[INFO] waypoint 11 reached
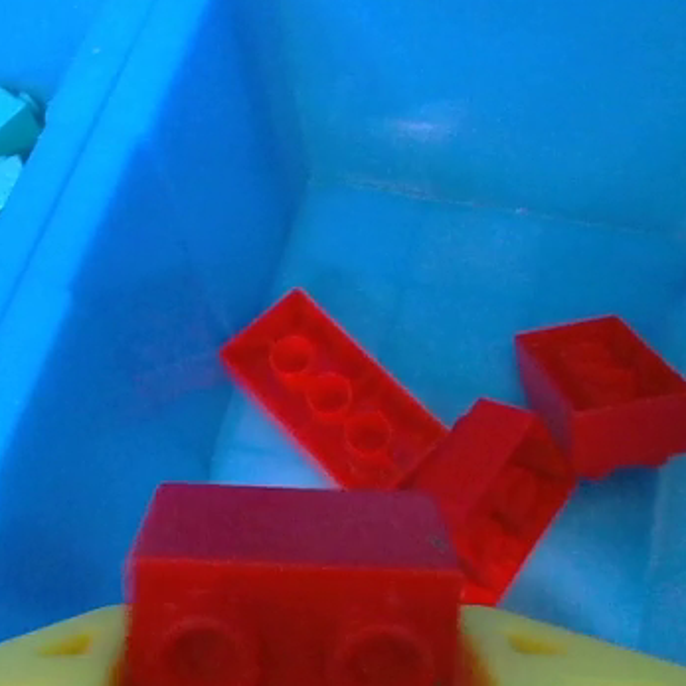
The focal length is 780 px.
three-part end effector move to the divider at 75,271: 4.0 cm left, then 2.4 cm up, then 6.6 cm forward
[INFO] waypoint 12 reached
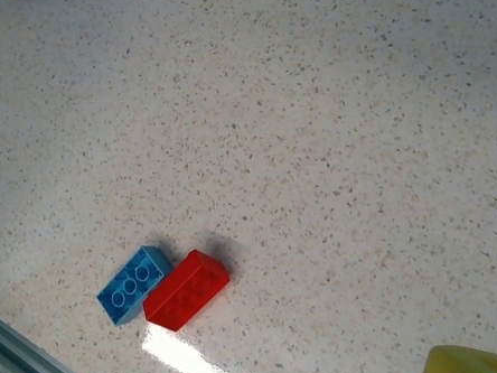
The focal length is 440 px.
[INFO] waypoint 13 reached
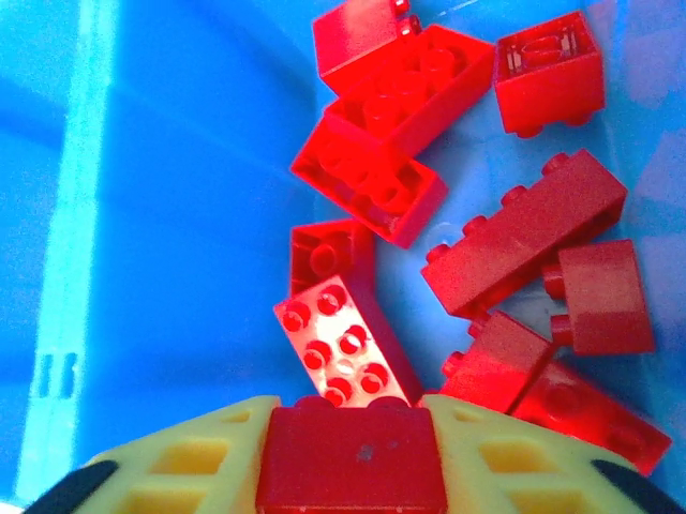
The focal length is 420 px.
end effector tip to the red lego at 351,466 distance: 2.3 cm
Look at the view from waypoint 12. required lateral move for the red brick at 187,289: left
